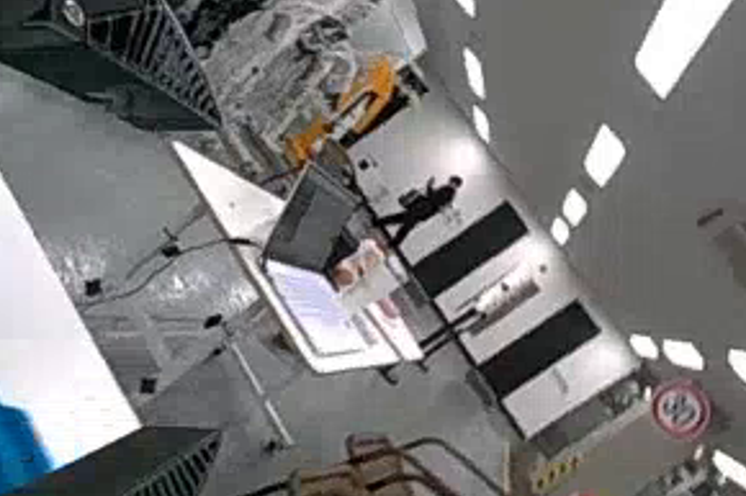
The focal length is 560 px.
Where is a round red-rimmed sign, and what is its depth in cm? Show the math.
Position in the image: (680, 399)
Opposite edges: (680, 381), (680, 438)
Size in the image = 438 - 381 = 57 px
True size ≈ 45.5 cm
Depth = focal length × true size / size in the image = 560 × 45.5 / 57 = 447.0 cm
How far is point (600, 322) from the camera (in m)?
9.254
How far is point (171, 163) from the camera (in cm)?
320.5
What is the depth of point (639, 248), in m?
5.960
